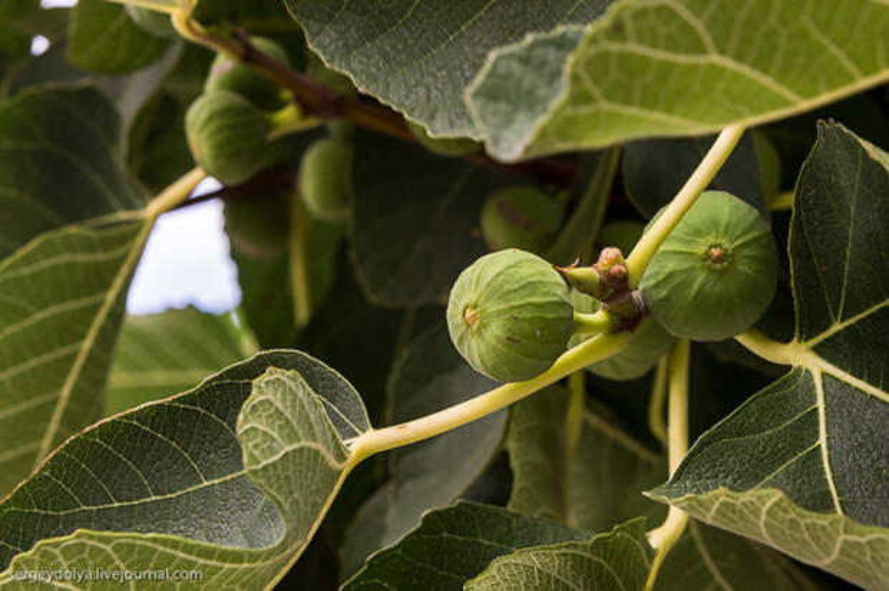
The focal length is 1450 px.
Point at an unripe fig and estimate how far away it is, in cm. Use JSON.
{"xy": [713, 270], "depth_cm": 39.7}
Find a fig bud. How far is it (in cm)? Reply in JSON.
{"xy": [509, 314], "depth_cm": 38.0}
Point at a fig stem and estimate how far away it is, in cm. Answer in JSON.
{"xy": [486, 400], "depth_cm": 40.8}
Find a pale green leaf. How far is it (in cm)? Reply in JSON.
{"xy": [822, 382], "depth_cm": 40.1}
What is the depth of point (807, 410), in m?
0.397
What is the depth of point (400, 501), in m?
0.526
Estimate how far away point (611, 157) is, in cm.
50.3
